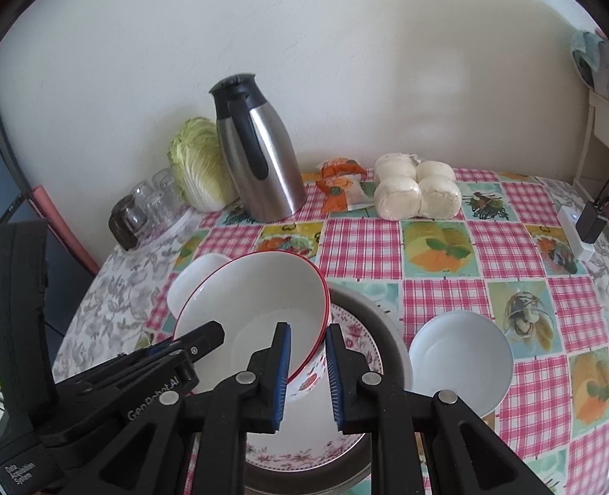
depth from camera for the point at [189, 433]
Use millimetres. 57 millimetres
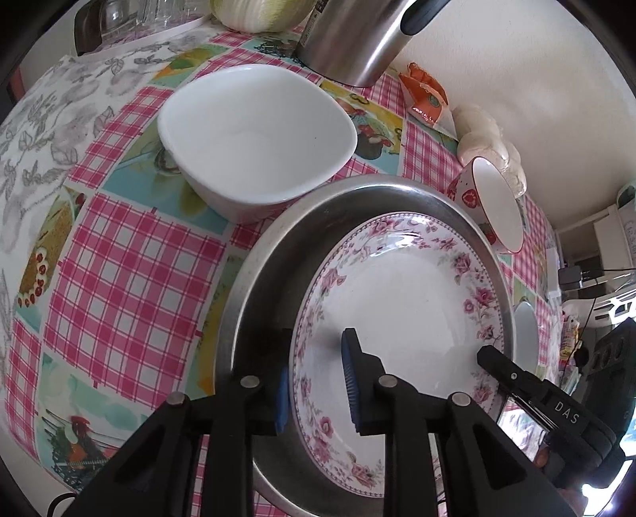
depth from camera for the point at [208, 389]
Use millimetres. 132 millimetres
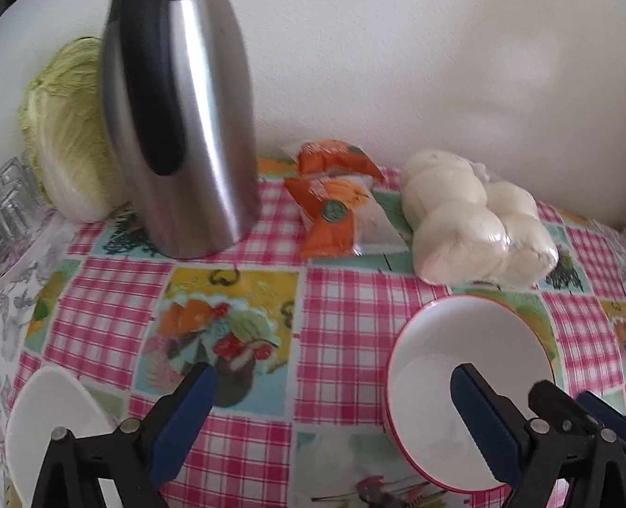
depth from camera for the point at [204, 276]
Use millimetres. 234 millimetres
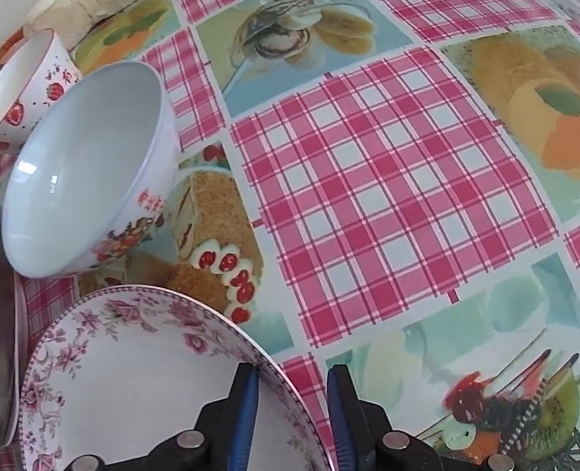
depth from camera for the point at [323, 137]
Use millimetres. 167 millimetres
